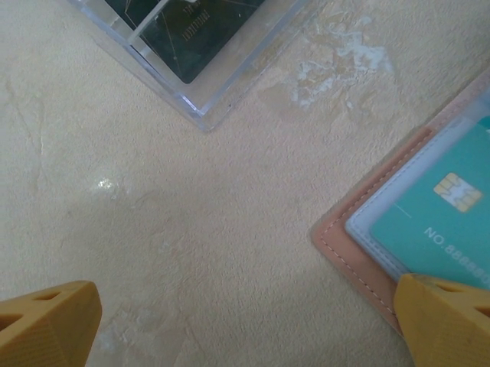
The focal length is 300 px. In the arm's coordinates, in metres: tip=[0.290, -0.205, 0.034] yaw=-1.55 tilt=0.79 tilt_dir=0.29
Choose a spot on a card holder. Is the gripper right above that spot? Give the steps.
Card holder: at (331, 237)
Going straight down, the gripper lands at: (257, 287)
Error right in the image ≈ 0.027 m
Error up in the image ≈ 0.017 m
Image right, in the arm's axes = (cos(yaw), sin(yaw)) = (cos(-1.55), sin(-1.55)) = (0.021, -1.000)
Image up, in the arm's axes = (-sin(yaw), cos(yaw)) = (1.000, 0.021)
Move = error right × image right + error up × image up = 0.027 × (0.021, -1.000) + 0.017 × (1.000, 0.021) = (0.018, -0.027) m
Target = tip + move = (0.290, -0.205) + (0.018, -0.027) = (0.308, -0.232) m
Distance to move = √(0.018² + (-0.027)²) = 0.032 m
Lined up (within 0.02 m)? 0.032 ≥ 0.02, so no
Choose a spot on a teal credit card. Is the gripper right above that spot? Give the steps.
Teal credit card: at (434, 229)
Going straight down, the gripper lands at: (257, 287)
Error right in the image ≈ 0.058 m
Error up in the image ≈ 0.018 m
Image right, in the arm's axes = (cos(yaw), sin(yaw)) = (cos(-1.55), sin(-1.55)) = (0.021, -1.000)
Image up, in the arm's axes = (-sin(yaw), cos(yaw)) = (1.000, 0.021)
Move = error right × image right + error up × image up = 0.058 × (0.021, -1.000) + 0.018 × (1.000, 0.021) = (0.019, -0.058) m
Target = tip + move = (0.290, -0.205) + (0.019, -0.058) = (0.309, -0.263) m
Distance to move = √(0.019² + (-0.058)²) = 0.061 m
Lined up (within 0.02 m)? 0.061 ≥ 0.02, so no
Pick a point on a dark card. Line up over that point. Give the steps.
Dark card: at (189, 32)
Going straight down, the gripper lands at: (257, 287)
Error right in the image ≈ -0.023 m
Error up in the image ≈ 0.099 m
Image right, in the arm's axes = (cos(yaw), sin(yaw)) = (cos(-1.55), sin(-1.55)) = (0.021, -1.000)
Image up, in the arm's axes = (-sin(yaw), cos(yaw)) = (1.000, 0.021)
Move = error right × image right + error up × image up = -0.023 × (0.021, -1.000) + 0.099 × (1.000, 0.021) = (0.099, 0.025) m
Target = tip + move = (0.290, -0.205) + (0.099, 0.025) = (0.389, -0.180) m
Distance to move = √(0.099² + 0.025²) = 0.102 m
Lined up before the move (within 0.02 m)? 0.102 ≥ 0.02, so no
